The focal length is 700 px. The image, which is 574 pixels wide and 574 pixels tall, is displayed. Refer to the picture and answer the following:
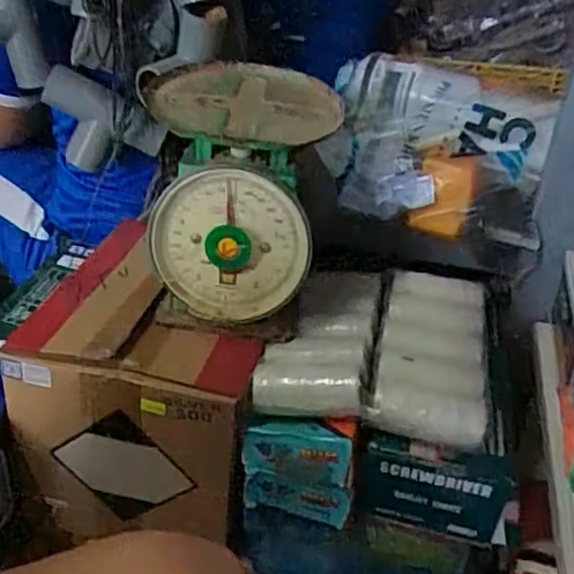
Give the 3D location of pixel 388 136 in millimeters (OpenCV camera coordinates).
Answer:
(111, -164, 765)

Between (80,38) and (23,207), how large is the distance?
15.87 inches

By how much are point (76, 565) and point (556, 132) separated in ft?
1.99

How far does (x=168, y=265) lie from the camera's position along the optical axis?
619 millimetres

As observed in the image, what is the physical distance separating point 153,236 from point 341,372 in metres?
0.20

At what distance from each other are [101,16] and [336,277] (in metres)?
0.34

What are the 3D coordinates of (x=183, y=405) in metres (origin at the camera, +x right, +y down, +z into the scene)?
(-0.085, 0.097, 0.573)

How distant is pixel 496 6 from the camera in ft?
3.37

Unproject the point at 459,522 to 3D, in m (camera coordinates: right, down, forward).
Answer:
(0.144, 0.197, 0.594)

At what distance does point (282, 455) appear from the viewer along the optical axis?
0.58m

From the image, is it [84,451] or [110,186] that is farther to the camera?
[110,186]

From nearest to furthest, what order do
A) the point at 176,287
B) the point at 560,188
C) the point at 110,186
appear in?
1. the point at 176,287
2. the point at 560,188
3. the point at 110,186

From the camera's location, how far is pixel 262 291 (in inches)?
24.39

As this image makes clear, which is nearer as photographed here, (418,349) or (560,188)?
(418,349)

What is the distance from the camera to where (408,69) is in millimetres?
816

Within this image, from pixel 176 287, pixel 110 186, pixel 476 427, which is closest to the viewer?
pixel 476 427

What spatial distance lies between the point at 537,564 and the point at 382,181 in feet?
1.48

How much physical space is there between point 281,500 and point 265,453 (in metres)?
0.05

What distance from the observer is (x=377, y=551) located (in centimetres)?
62.4

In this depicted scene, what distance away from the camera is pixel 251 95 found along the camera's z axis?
59.6cm

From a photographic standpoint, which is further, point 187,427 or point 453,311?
point 453,311

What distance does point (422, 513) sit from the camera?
59.6 cm

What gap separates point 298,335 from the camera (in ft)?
2.10
